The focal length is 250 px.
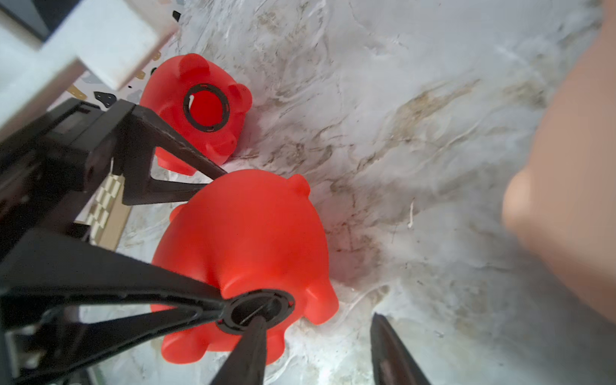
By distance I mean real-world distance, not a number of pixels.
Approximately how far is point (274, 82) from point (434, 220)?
23.3 centimetres

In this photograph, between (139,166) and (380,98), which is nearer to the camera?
(139,166)

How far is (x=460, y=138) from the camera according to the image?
161 mm

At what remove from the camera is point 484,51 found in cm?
16.5

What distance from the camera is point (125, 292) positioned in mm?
96

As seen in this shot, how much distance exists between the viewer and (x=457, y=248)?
0.487 feet

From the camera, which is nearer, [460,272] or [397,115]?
[460,272]

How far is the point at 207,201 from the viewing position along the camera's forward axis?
149 millimetres

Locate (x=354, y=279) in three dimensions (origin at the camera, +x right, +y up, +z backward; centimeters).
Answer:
(3.4, -5.8, -18.3)

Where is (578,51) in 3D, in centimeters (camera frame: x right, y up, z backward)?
(15.2, 7.4, -13.4)

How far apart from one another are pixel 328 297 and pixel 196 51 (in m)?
0.497

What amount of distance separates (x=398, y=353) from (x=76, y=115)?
0.179 m

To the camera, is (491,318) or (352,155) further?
(352,155)

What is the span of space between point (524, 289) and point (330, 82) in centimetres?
20.8

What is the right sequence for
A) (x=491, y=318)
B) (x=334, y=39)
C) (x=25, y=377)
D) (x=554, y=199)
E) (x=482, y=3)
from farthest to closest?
(x=334, y=39), (x=482, y=3), (x=491, y=318), (x=25, y=377), (x=554, y=199)

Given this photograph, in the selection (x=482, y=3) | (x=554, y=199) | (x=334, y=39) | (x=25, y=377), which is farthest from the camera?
(x=334, y=39)

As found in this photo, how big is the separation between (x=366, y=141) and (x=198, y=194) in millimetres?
130

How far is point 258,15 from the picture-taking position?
367 millimetres

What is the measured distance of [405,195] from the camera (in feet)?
0.572

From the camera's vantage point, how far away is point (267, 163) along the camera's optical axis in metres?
0.272

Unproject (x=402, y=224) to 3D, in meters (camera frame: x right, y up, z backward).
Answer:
(0.065, -0.020, -0.171)

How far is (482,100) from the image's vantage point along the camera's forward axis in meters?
0.159
